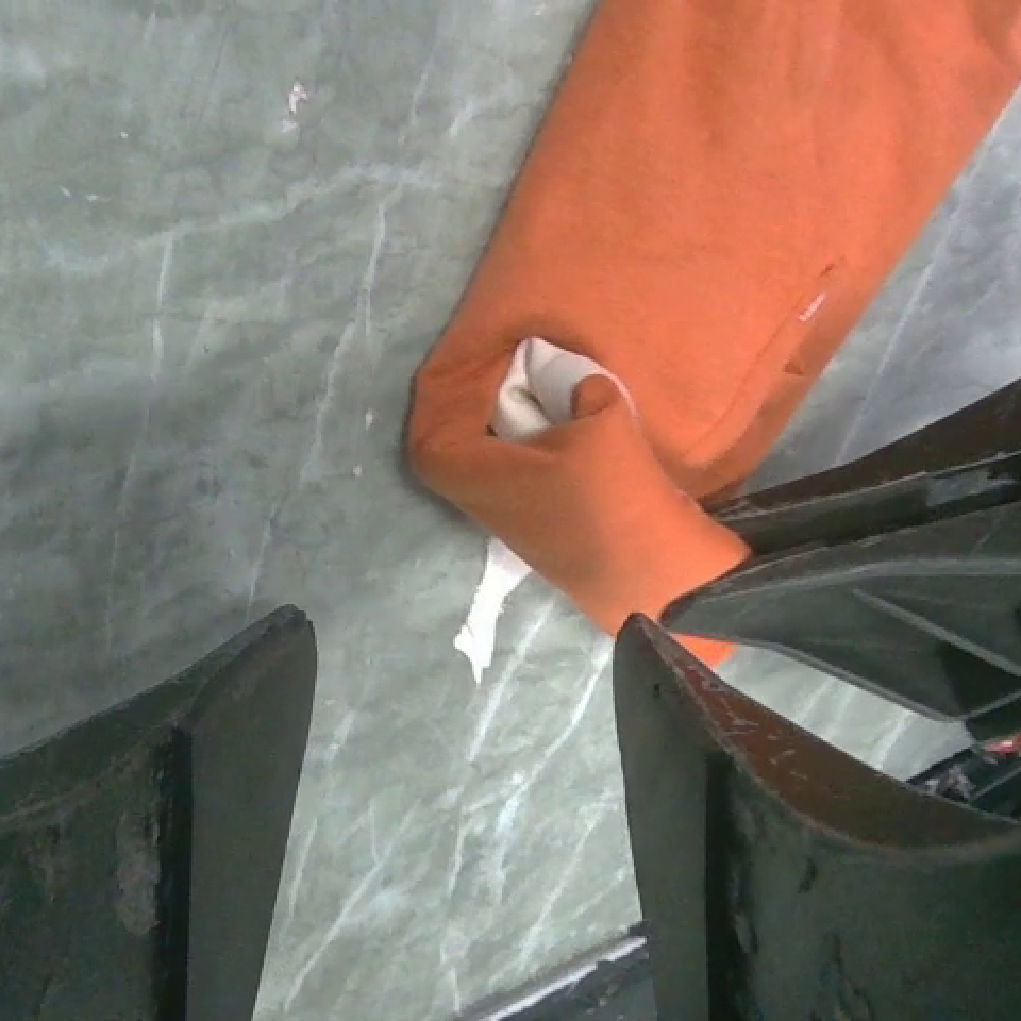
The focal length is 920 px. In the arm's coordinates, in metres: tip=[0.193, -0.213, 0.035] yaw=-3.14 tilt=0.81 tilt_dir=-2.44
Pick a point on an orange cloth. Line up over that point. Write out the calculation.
Orange cloth: at (766, 126)
Going straight down, the gripper lands at: (374, 567)
Gap right in the image ≈ 0.082 m
Gap up in the image ≈ 0.076 m
Image right, in the arm's axes = (cos(yaw), sin(yaw)) = (cos(-3.14), sin(-3.14)) = (-1.000, -0.002)
Image up, in the arm's axes = (-sin(yaw), cos(yaw)) = (0.002, -1.000)
Move = gap right × image right + gap up × image up = 0.082 × (-1.000, -0.002) + 0.076 × (0.002, -1.000) = (-0.082, -0.076) m
Target = tip + move = (0.193, -0.213) + (-0.082, -0.076) = (0.111, -0.289) m
Distance to move = √((-0.082)² + (-0.076)²) = 0.112 m
Already lined up (within 0.02 m)? 0.112 ≥ 0.02, so no
